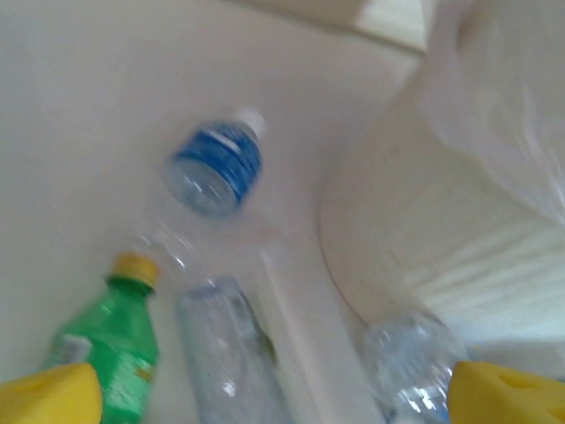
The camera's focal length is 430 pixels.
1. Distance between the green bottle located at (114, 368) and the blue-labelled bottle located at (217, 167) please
14.6 centimetres.
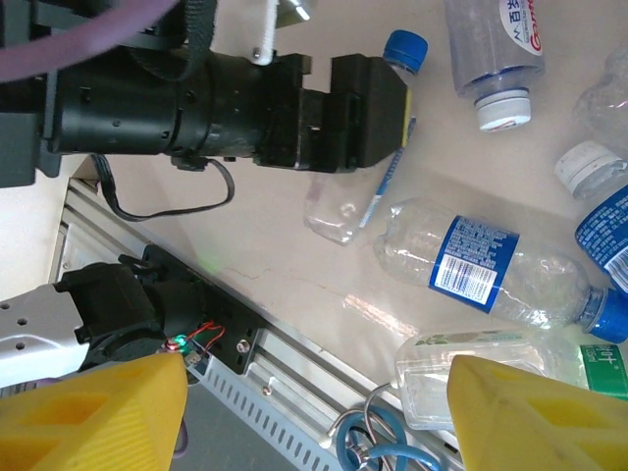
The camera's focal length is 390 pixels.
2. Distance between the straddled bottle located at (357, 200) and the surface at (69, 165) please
47.8 centimetres.
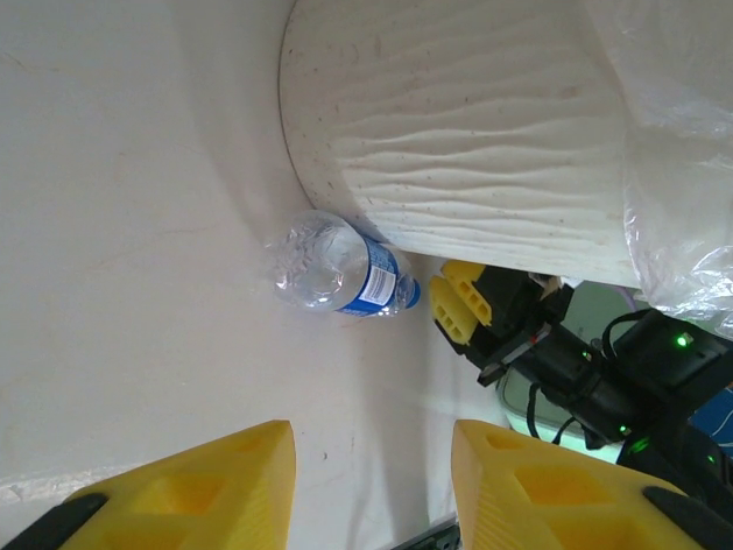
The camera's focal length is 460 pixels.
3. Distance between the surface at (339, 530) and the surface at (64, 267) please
31.8 centimetres.
